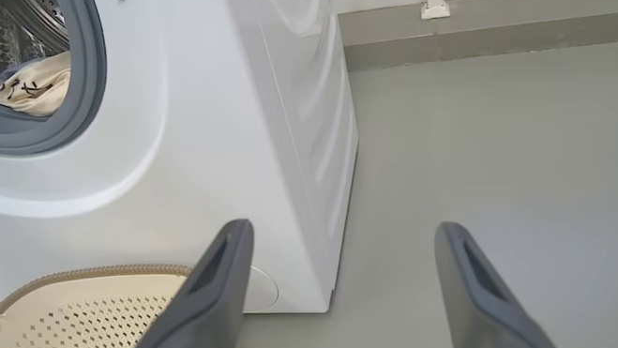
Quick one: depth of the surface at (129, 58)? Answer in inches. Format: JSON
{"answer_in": 16.7}
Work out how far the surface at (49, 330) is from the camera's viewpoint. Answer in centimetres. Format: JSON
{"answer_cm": 60.8}
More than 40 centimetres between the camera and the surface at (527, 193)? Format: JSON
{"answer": true}
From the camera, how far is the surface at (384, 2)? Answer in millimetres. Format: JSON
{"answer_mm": 1216}
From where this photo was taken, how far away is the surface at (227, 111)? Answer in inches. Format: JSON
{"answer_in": 16.5}
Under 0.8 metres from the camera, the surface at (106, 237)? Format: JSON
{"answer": true}
